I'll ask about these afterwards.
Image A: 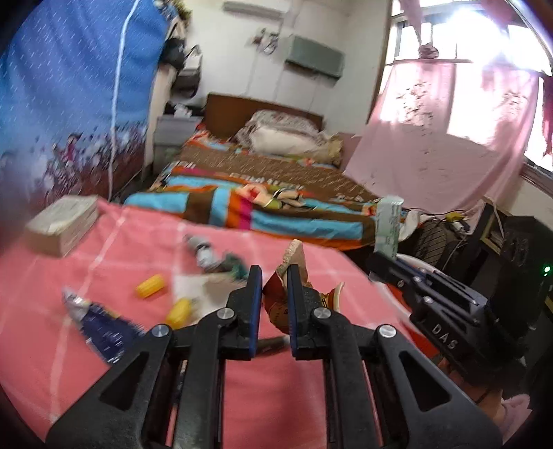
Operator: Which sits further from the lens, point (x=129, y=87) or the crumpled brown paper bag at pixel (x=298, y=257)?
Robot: The farther one is point (x=129, y=87).
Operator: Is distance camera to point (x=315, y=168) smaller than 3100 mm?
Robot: yes
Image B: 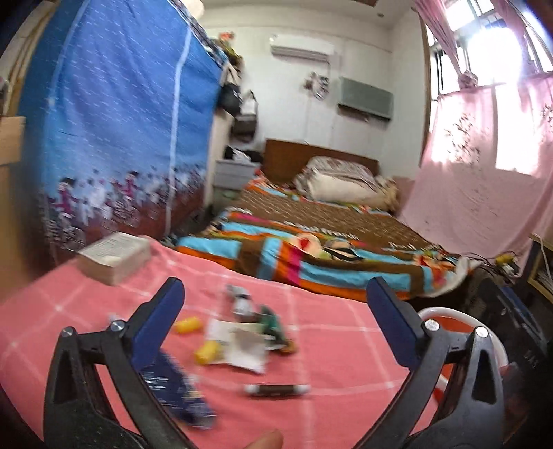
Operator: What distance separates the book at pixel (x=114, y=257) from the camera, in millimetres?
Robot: Around 257 mm.
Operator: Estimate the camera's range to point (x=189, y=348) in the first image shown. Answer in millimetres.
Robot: Depth: 63 mm.
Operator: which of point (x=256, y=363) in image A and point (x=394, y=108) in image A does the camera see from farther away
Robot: Point (x=394, y=108) in image A, it's more distant.
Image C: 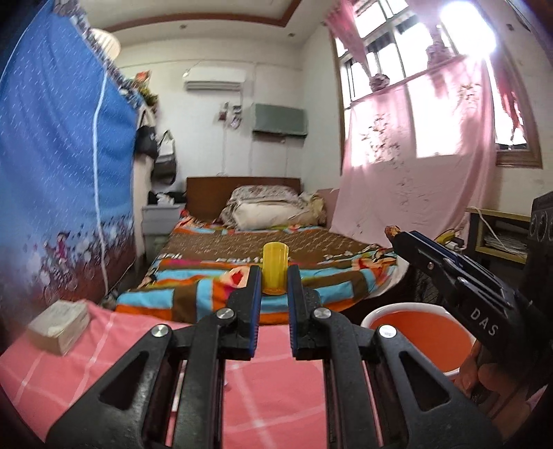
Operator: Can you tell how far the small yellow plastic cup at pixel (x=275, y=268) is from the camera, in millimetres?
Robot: The depth is 117 mm.
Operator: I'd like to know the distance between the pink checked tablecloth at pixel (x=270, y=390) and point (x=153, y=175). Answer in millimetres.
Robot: Roughly 2513 mm in a straight line.
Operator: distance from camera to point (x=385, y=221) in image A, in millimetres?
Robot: Around 161 mm.
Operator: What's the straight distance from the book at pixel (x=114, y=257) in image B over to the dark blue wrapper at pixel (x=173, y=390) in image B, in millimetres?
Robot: It comes to 224 mm.
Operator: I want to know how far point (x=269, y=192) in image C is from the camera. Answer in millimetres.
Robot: Somewhere near 2184 mm.
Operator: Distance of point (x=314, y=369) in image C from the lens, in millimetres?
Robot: Its depth is about 224 mm.
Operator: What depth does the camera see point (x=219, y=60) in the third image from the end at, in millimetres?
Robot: Roughly 1900 mm from the viewpoint.
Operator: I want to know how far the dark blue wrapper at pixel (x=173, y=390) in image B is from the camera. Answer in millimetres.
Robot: 125 mm.
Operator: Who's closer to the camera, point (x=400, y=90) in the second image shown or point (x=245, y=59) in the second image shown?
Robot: That's point (x=400, y=90) in the second image shown.
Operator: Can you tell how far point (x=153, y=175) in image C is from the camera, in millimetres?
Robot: Depth: 2165 mm.
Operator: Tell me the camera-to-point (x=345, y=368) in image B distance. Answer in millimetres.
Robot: About 188 mm.
